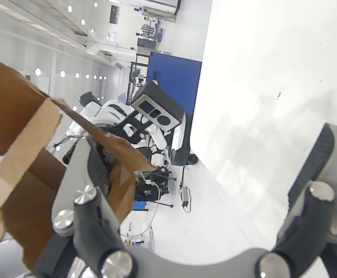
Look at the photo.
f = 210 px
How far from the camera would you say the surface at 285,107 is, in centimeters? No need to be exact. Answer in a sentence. I'd estimate 29 cm.
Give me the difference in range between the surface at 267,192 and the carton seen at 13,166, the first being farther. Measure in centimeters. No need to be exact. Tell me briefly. Looks like 17 cm.
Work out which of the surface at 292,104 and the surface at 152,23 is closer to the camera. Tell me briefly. Closer: the surface at 292,104
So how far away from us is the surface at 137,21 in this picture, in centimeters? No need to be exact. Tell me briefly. Maybe 615 cm.
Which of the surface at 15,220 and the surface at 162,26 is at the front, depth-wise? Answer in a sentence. It's the surface at 15,220.
